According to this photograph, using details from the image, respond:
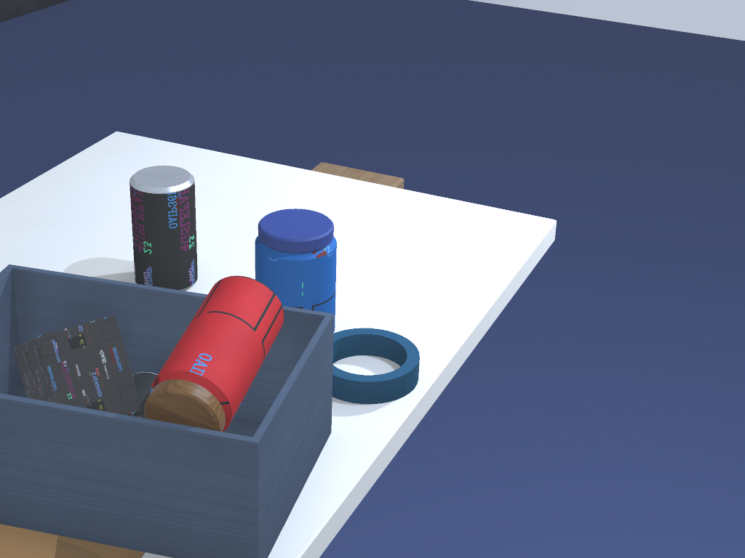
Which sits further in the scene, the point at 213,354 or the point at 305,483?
the point at 305,483

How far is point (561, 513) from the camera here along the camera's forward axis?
2.47 meters

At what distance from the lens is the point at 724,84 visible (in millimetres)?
4667

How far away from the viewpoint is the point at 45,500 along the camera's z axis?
3.390 feet

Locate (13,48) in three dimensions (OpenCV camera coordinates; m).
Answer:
(-1.278, -0.823, 4.772)

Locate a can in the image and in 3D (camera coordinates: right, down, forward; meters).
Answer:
(164,227), at (-0.212, -0.052, 1.364)

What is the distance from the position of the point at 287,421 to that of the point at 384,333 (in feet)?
0.93

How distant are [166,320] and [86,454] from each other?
0.20 metres

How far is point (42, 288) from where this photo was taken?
118.7 cm

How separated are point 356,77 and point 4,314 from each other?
3.51 meters

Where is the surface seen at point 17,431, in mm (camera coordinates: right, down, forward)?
(-267, 115, 1009)

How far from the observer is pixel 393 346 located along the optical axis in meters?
1.29

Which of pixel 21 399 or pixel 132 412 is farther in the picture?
pixel 132 412

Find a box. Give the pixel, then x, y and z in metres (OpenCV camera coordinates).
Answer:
(80,368), at (-0.231, 0.071, 1.059)

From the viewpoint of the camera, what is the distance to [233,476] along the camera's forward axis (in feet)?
3.20

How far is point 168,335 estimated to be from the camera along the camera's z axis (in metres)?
1.18

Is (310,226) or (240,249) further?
(240,249)

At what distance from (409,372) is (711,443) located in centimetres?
160.9

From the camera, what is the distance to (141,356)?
1193 mm
